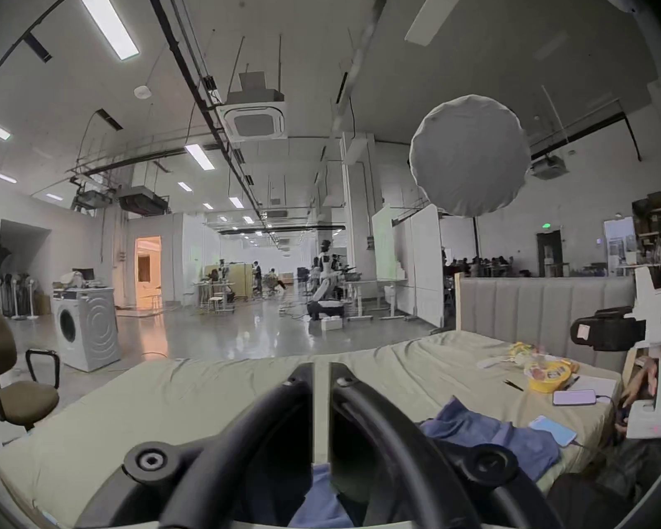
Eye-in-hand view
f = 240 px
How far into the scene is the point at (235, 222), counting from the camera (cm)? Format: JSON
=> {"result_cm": 756.2}
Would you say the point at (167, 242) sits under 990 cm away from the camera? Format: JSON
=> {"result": true}
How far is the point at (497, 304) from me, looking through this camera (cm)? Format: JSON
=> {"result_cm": 109.6}
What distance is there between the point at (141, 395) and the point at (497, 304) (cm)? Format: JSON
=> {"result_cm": 174.7}
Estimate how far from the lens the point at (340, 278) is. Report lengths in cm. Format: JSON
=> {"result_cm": 467.8}
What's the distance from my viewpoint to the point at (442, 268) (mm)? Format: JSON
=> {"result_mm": 2941}
